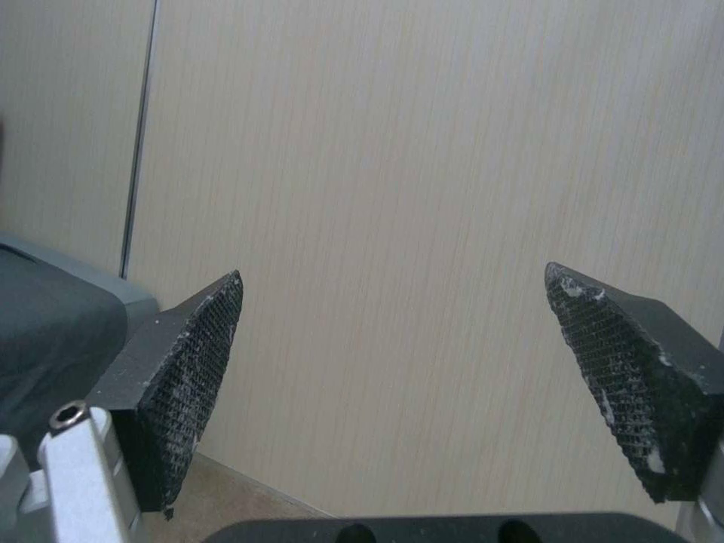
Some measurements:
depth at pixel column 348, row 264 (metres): 0.790
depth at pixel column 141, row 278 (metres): 0.914
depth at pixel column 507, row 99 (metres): 0.695
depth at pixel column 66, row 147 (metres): 0.912
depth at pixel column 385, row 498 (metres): 0.844
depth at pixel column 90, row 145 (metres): 0.896
